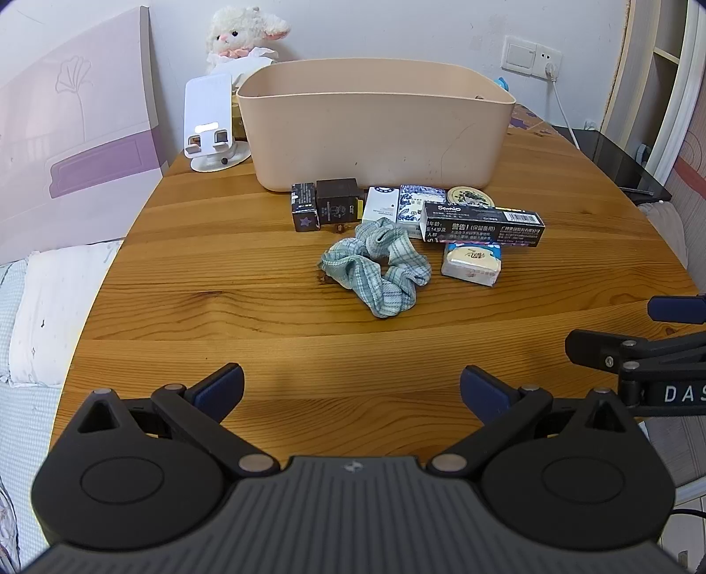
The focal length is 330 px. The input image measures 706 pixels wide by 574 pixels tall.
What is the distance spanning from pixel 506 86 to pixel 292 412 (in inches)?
29.78

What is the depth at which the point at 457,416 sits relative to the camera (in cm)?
19.4

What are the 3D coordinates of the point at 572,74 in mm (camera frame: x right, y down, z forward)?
(577, -564, 586)

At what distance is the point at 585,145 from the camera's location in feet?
2.202

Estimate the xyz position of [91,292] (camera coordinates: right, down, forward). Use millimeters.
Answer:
(-610, 11, 582)

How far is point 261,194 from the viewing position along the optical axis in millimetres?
357

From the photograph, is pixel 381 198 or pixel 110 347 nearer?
pixel 110 347

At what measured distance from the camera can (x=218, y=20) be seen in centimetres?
40.6

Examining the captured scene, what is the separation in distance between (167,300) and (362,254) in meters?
0.175

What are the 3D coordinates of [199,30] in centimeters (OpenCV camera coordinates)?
(-32.7, -54.4, 47.6)

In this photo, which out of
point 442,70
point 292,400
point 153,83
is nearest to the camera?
point 292,400

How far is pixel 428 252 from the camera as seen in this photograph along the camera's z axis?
29.3 cm

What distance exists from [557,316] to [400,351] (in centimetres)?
14.5

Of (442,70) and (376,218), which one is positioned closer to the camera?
(376,218)

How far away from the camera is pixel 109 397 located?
7.6 cm

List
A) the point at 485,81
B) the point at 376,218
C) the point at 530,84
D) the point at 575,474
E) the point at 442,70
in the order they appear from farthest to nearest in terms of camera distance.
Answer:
the point at 530,84 → the point at 442,70 → the point at 485,81 → the point at 376,218 → the point at 575,474

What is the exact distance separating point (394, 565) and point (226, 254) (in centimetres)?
29.3

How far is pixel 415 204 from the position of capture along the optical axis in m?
0.304

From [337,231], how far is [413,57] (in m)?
0.550

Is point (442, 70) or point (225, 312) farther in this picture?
point (442, 70)

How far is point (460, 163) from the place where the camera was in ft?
1.050

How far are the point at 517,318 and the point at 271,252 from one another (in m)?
0.221

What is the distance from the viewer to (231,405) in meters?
0.127
